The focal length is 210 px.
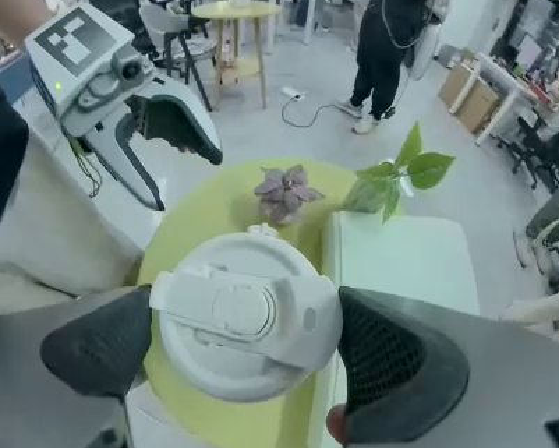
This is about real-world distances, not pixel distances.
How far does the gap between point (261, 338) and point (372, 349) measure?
4.3cm

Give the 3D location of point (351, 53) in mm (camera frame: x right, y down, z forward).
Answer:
(1114, -2307, 2329)

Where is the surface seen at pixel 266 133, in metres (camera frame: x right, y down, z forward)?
(-0.081, -0.660, 1.439)

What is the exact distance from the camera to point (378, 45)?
1092 millimetres

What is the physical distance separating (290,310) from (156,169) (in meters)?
1.457

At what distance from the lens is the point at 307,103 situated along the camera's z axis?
5.408 ft

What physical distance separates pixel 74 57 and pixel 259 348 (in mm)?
235

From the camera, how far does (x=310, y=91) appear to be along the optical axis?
1741 mm

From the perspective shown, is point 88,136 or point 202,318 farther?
point 88,136

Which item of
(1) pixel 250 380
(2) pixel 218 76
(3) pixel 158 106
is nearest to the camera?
(1) pixel 250 380

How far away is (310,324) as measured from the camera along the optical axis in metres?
0.086

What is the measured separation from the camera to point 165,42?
38.03 inches

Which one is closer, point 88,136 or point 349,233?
point 88,136

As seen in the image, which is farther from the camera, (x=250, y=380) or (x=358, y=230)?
(x=358, y=230)

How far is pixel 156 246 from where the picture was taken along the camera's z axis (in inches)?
12.80

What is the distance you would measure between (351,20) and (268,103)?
3638 mm

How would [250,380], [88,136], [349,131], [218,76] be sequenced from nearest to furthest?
[250,380]
[88,136]
[218,76]
[349,131]

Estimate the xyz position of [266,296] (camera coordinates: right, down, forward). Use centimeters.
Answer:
(-0.5, 3.2, 9.1)

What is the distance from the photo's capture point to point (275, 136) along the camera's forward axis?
1.432m

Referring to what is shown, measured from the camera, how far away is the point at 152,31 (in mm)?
893

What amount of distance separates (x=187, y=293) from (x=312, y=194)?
0.872ft

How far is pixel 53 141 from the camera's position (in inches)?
47.77

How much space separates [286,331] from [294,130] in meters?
1.581
